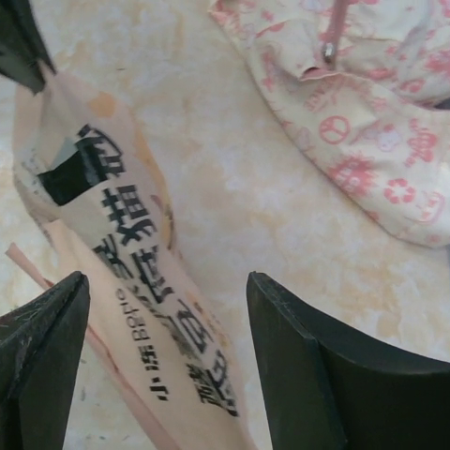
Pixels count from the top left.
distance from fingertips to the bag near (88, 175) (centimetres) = 6.8
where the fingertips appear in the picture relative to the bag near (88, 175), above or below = below
